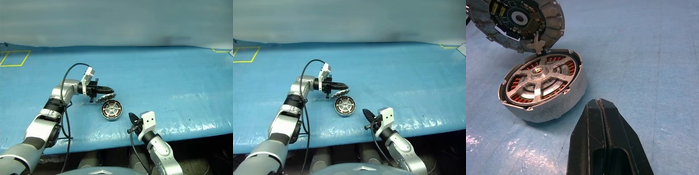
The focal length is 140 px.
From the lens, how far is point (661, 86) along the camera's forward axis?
0.490 ft

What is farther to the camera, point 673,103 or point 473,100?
point 473,100

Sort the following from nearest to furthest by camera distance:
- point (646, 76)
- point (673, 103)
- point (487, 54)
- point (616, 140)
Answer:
point (616, 140) < point (673, 103) < point (646, 76) < point (487, 54)

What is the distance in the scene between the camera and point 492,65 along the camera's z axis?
0.899 feet

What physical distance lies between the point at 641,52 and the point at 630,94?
0.077 m

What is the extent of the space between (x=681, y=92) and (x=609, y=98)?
6.9cm

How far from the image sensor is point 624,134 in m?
0.065

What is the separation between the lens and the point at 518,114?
141 millimetres

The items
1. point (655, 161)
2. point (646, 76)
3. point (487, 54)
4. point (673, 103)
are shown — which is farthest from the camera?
point (487, 54)

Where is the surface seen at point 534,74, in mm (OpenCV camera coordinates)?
(-53, -15, 161)

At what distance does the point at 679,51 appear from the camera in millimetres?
179

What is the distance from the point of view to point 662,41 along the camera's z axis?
0.199 m

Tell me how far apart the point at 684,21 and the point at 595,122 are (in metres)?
0.244

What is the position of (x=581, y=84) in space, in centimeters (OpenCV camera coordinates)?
(0.0, -0.4, 14.2)

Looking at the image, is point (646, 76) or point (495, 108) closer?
point (646, 76)

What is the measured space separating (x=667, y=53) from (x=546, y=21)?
0.154 metres

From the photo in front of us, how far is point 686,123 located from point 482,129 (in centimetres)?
21.2

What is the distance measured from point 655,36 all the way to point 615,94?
12.3 cm

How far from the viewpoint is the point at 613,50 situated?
8.36 inches

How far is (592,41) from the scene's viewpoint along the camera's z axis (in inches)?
9.58

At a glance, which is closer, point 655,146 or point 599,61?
point 655,146

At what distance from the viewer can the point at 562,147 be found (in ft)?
0.426

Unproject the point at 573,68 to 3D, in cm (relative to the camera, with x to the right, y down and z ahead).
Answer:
(-0.8, -2.0, 14.9)
